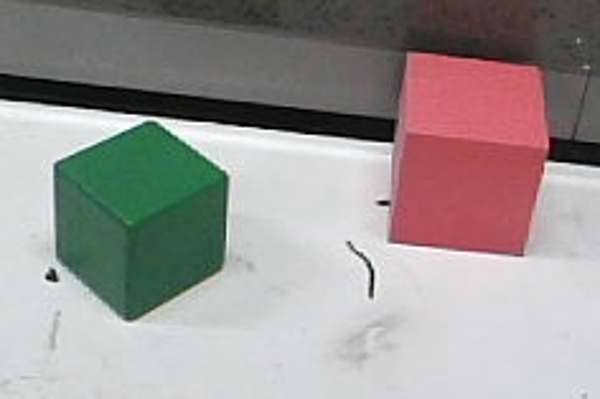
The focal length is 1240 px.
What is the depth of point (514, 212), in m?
0.523
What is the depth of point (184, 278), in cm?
49.0
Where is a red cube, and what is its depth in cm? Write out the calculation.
Location: (471, 153)
Endpoints: (459, 250), (480, 58)
Size in the image = √((480 − 459)² + (250 − 58)²) = 193 px
Physical size ≈ 8.4 cm
Distance from the camera = focal length × physical size / size in the image = 1240 × 8.4 / 193 = 54.0 cm
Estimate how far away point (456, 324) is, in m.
0.500
